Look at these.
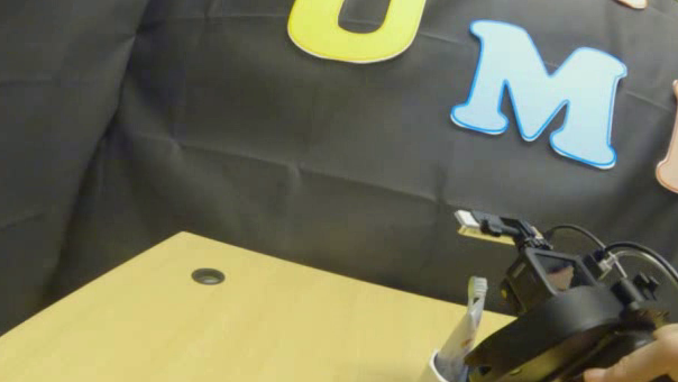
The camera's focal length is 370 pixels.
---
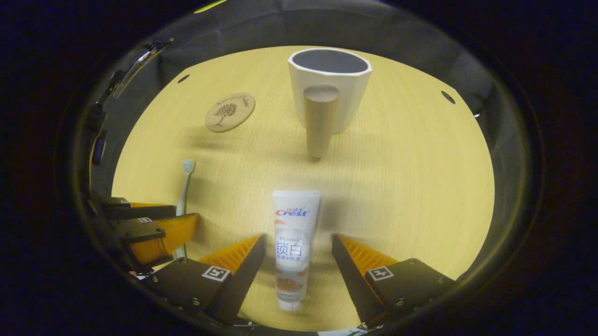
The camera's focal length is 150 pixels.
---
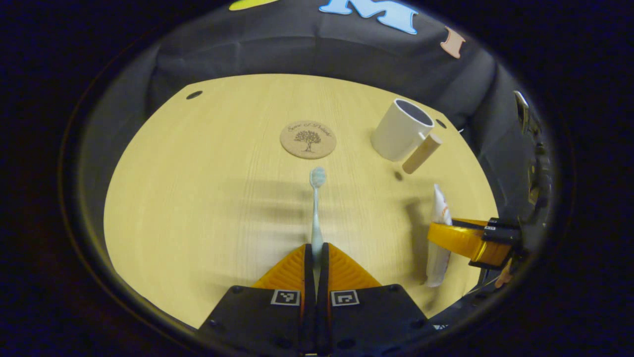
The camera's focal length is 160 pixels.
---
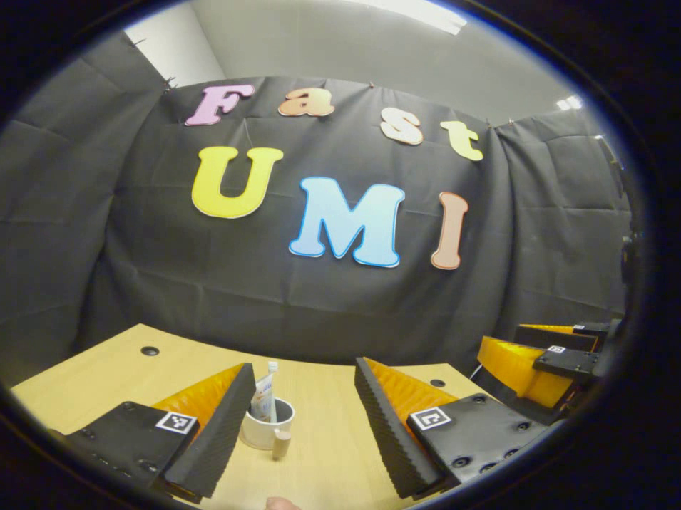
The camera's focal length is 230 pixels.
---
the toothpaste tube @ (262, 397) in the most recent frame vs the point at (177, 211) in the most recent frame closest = toothpaste tube @ (262, 397) in the most recent frame
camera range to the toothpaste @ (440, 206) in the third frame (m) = 0.162
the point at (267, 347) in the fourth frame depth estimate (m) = 0.796
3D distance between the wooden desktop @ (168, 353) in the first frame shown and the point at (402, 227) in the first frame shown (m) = 0.611
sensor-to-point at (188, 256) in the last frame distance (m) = 0.755
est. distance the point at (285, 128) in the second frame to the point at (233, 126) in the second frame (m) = 0.082
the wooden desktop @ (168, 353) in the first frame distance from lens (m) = 0.396
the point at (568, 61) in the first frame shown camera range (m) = 0.768
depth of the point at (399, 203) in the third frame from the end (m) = 0.157
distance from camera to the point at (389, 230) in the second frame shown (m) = 0.149
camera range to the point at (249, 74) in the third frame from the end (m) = 0.251
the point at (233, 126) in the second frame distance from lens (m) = 0.205
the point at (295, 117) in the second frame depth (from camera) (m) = 0.204
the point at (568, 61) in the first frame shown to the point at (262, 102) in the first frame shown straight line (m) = 0.817
